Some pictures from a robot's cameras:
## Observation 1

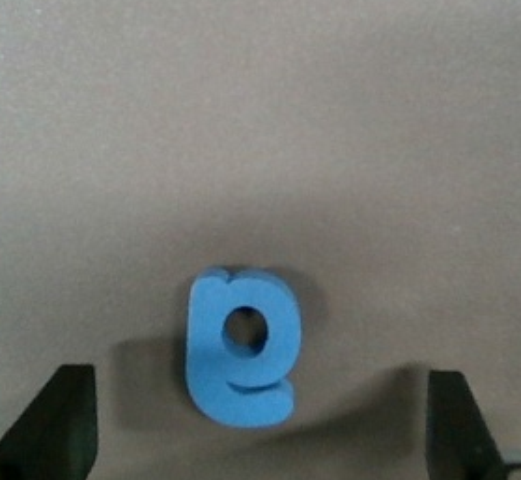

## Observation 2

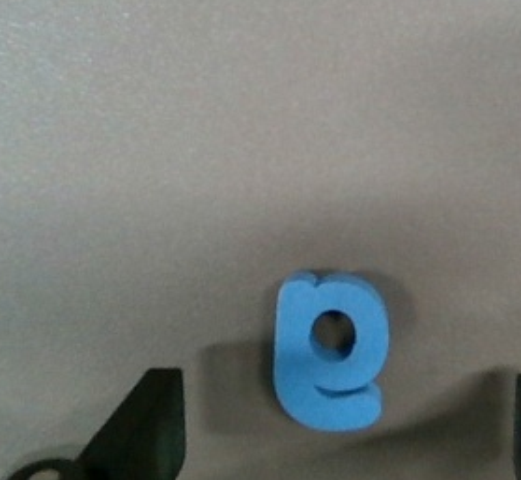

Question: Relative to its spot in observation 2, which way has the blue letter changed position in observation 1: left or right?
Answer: left

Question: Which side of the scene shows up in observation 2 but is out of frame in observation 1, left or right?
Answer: left

